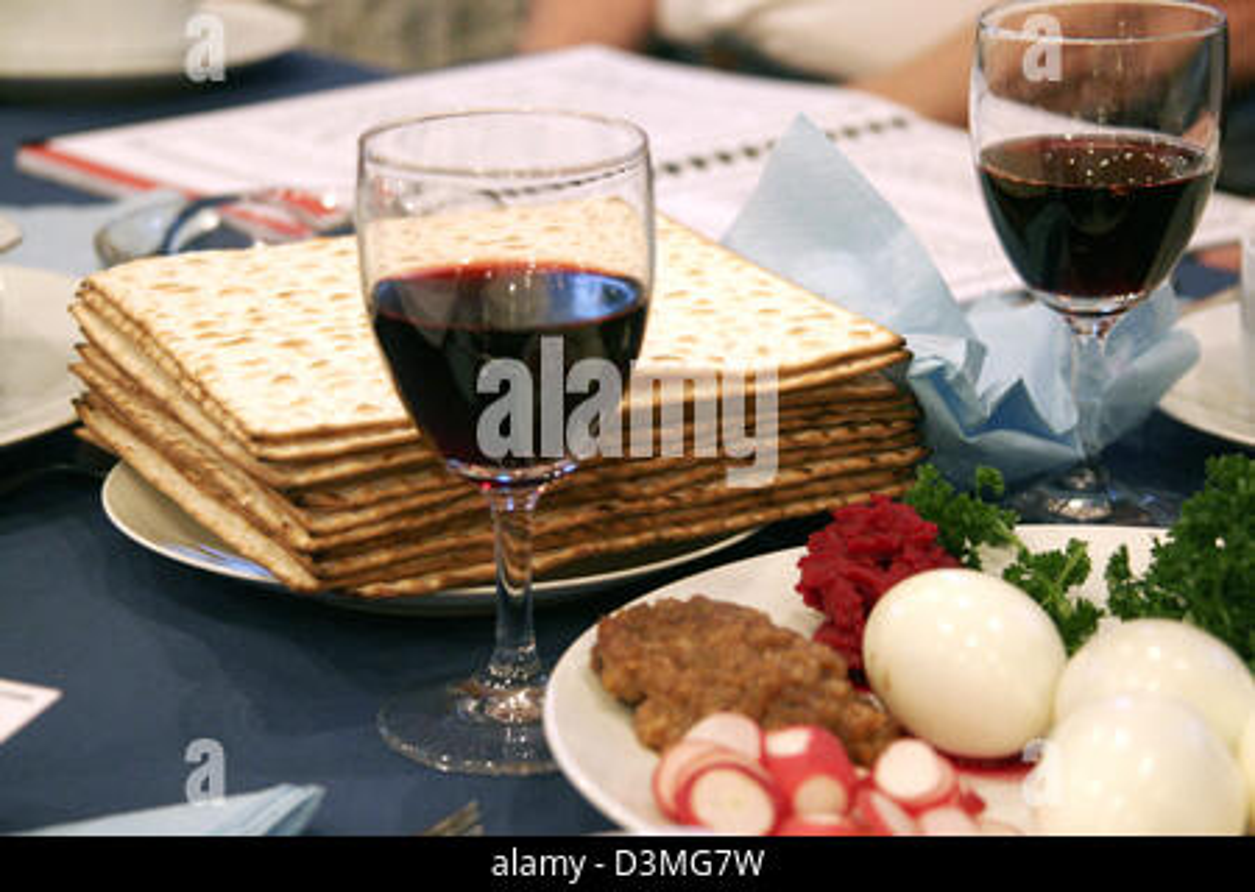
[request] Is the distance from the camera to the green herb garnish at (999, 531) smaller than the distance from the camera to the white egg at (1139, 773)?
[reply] no
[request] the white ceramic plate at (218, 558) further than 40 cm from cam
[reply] yes
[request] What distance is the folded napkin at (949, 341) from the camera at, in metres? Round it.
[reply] It's about 0.72 m away.
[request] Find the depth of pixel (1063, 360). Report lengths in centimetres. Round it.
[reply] Estimated at 76 cm.
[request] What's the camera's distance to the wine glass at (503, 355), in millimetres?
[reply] 569 mm.
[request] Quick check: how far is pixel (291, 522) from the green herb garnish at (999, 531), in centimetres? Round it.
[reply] About 18 cm apart.
